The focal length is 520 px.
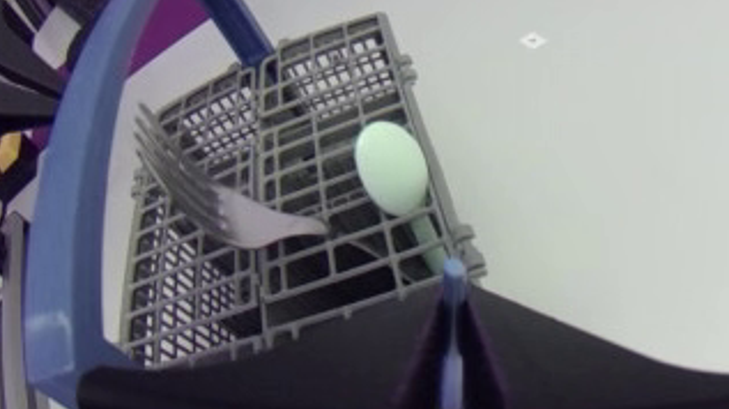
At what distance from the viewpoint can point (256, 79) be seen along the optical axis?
26.3 centimetres

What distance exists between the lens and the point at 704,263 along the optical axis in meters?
0.239

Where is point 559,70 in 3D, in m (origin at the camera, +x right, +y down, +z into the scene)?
(0.144, -0.100, 0.359)

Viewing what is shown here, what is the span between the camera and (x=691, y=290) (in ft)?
0.769

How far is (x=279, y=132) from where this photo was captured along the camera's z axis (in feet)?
0.787

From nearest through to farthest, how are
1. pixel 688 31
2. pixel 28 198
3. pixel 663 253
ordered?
pixel 663 253 → pixel 688 31 → pixel 28 198

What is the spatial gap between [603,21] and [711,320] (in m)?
0.261

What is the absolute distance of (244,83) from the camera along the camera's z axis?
0.873ft

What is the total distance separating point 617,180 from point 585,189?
0.021 metres

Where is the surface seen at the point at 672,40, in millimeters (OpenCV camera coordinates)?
(232, -125, 334)

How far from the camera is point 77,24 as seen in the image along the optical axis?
0.901 meters

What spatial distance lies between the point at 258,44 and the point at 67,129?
0.166 m

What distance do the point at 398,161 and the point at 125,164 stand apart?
0.426 metres

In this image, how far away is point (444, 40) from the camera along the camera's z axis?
426 mm

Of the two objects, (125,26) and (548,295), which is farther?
(548,295)

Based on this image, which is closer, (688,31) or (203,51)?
(688,31)

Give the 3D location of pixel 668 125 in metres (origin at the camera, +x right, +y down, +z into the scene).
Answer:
(0.196, -0.050, 0.296)

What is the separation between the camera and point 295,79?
0.256 metres

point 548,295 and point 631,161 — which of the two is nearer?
point 548,295

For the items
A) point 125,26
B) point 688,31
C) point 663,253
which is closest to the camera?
point 125,26

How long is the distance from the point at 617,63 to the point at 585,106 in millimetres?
52

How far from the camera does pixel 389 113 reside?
0.753 feet

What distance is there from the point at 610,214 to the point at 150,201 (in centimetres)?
25.2
